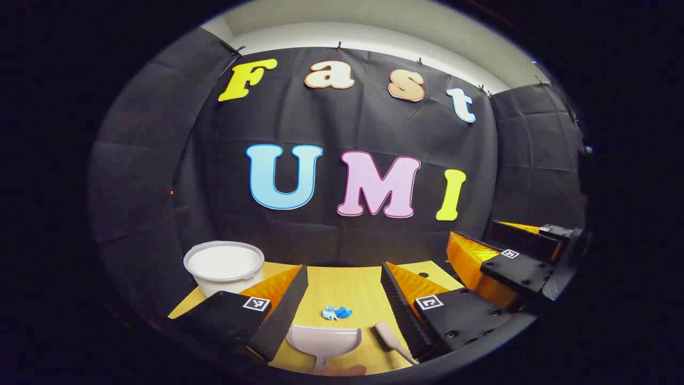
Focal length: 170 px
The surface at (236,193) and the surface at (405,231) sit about 0.703 meters from each other.
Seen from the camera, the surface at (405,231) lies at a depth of 0.638 meters.
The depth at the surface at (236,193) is 0.583 meters.
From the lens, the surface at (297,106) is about 0.590 meters away.
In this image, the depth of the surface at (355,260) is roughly 0.639 meters.
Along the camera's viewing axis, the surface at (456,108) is 0.608 meters out.
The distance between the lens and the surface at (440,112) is 0.604 meters.
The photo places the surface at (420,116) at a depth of 0.603 meters.
